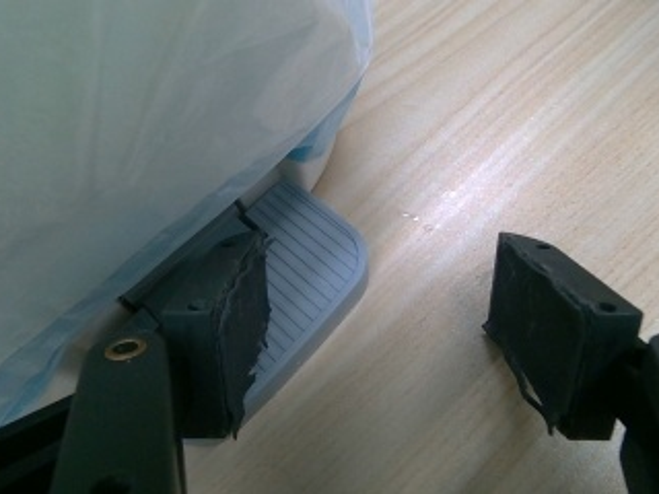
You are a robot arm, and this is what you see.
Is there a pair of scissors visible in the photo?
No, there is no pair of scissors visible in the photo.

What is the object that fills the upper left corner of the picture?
A translucent white plastic bag or liner

i need the depth for the spot at pixel (460, 64)
~6.2 in

The white plastic liner seen at (114, 124) to the grey foot pedal seen at (314, 268), how far?
~2.4 in

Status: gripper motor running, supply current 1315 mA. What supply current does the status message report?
The status message reports a supply current of 1315 mA.

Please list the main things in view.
Plastic bag, grey ridged pedal, black gripper fingers, wood-grain surface

